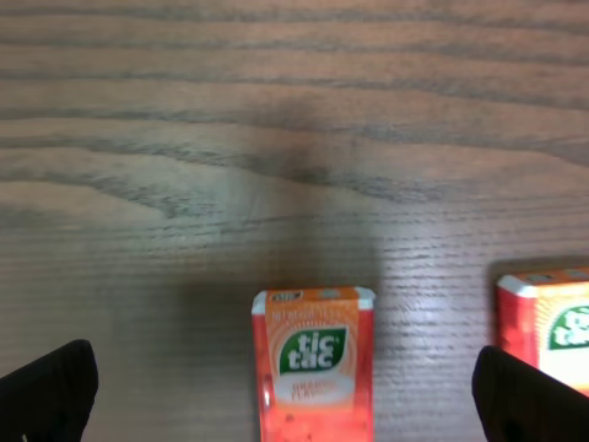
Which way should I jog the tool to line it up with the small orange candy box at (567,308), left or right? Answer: Easy: right.
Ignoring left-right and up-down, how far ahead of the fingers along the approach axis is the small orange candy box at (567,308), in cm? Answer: Approx. 3.3 centimetres.
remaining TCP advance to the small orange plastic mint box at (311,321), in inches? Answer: 1.1 inches ahead.
